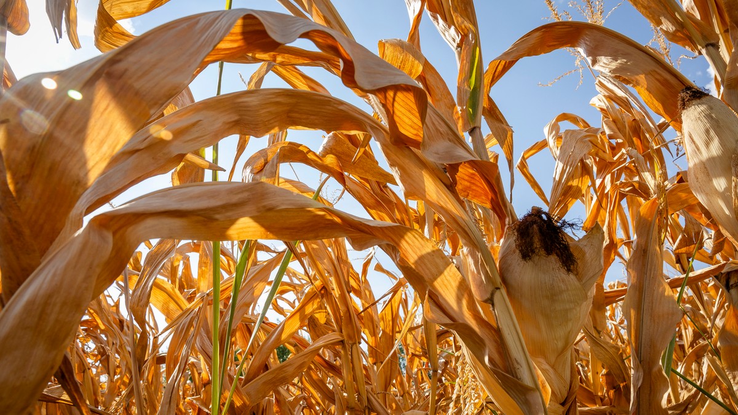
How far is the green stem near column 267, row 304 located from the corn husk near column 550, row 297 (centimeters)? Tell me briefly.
About 35.6 cm, straight-line.
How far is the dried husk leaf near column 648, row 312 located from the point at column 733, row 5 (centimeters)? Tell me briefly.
About 43.4 cm, straight-line.
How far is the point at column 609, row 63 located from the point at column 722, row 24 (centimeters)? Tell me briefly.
About 18.6 cm, straight-line.
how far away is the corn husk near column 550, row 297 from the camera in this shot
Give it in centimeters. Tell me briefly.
52.6 cm from the camera.
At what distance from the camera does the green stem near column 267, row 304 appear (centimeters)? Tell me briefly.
Around 70.6 cm.
